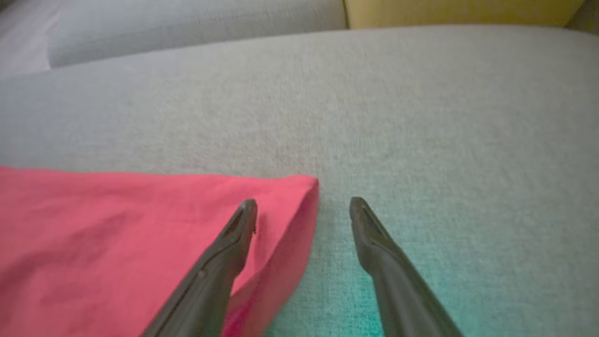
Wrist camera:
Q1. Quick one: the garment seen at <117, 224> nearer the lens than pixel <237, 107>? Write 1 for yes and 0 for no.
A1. 1

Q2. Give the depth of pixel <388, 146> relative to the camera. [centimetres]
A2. 14.2 cm or so.

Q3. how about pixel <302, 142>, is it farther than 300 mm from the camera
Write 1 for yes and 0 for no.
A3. 0

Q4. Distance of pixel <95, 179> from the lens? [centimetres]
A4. Roughly 14.1 cm from the viewpoint.

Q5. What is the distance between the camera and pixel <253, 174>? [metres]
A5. Maybe 0.139 m.

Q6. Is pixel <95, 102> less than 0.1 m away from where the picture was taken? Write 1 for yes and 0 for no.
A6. 0

